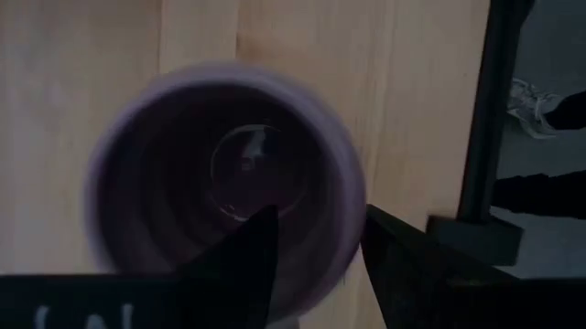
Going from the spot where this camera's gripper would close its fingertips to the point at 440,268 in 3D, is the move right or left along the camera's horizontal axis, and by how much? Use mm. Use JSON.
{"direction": "right", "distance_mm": 20}

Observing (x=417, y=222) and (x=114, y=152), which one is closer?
(x=114, y=152)

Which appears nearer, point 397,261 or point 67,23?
point 397,261

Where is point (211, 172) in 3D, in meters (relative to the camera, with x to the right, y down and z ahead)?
(-0.047, 0.003, 0.164)

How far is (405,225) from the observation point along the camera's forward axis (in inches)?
3.34

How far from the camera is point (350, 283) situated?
0.208 meters

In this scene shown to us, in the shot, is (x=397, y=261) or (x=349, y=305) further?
(x=349, y=305)

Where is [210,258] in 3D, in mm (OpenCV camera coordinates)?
(-19, 20, 66)

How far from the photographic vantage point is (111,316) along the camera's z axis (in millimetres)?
35

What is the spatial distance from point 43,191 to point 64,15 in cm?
11.3

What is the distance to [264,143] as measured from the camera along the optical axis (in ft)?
0.541

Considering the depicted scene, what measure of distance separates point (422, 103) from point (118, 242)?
186 mm

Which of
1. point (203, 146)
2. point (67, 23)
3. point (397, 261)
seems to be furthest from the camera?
point (67, 23)

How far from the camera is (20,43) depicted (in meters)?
0.181

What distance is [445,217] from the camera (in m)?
0.202

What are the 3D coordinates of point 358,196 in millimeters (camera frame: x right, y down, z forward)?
(20, 9, 92)

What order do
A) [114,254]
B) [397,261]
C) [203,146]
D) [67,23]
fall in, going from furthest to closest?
[67,23] > [203,146] > [114,254] > [397,261]

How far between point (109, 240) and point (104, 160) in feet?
0.086

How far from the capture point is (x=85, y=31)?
18.2 centimetres

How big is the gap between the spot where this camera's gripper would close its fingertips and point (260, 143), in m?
0.071

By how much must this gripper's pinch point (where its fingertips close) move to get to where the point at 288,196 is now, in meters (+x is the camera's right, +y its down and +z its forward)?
(-0.014, -0.002, 0.062)

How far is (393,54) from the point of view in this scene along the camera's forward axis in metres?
0.191

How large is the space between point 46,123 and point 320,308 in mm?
220

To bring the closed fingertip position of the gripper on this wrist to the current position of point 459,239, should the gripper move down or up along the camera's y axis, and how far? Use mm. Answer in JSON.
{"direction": "down", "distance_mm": 31}

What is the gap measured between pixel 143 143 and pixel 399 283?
3.63 inches

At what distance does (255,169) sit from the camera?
0.168 m

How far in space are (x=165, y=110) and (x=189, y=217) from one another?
0.061 m
